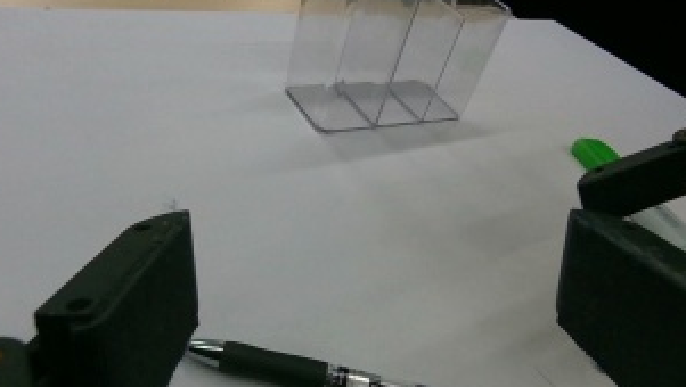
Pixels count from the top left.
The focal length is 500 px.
Compared with point (197, 228), point (637, 130) is farther from the lens by 22.5 centimeters.
Compared with point (226, 153), point (235, 103) is farther from the lens by 4.3 centimeters.
Compared with point (197, 335), point (347, 219) is farther from the lens by 7.3 centimeters.
The distance between the lens and point (238, 203) is 24.9 centimeters.
